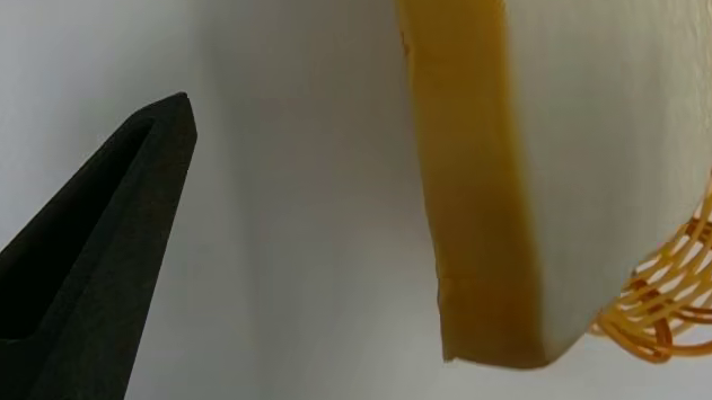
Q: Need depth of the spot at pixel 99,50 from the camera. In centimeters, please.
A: 17.0 cm.
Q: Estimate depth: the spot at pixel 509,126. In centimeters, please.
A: 11.4 cm.
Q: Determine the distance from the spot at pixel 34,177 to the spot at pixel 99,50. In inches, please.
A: 1.3 in.
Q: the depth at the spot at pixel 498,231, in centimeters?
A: 11.9 cm.
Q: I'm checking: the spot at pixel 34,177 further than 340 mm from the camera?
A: No.
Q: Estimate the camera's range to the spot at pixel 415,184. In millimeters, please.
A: 206 mm.
